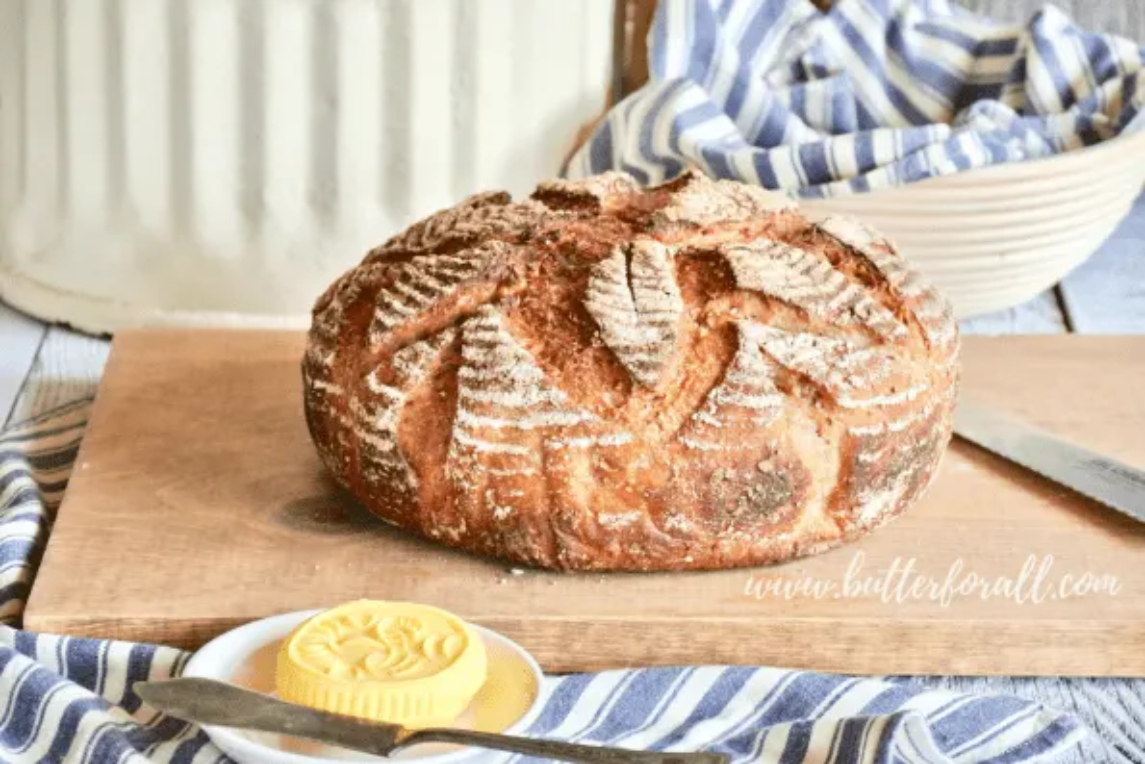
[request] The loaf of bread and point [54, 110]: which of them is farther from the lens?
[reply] Point [54, 110]
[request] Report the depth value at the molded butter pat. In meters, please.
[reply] Roughly 0.865 meters
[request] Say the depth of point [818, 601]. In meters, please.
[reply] Roughly 0.949 meters
